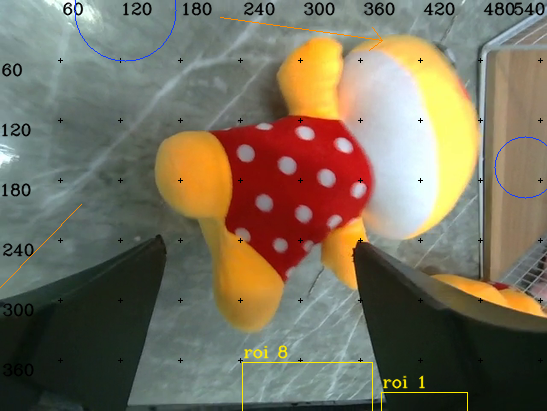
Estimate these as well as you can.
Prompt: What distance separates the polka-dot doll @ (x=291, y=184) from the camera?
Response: 6.0 inches

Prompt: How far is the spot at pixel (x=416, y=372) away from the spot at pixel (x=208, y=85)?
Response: 6.4 inches

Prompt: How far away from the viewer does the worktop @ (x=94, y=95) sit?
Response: 6.2 inches

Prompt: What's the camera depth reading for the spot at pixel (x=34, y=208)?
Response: 6.3 inches

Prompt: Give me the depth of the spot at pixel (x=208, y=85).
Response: 7.2 inches

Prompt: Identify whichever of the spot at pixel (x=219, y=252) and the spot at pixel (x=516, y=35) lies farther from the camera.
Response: The spot at pixel (x=516, y=35)

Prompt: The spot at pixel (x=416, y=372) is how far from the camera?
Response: 3.3 inches

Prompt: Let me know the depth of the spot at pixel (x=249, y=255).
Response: 6.1 inches

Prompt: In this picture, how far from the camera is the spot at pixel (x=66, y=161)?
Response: 6.3 inches

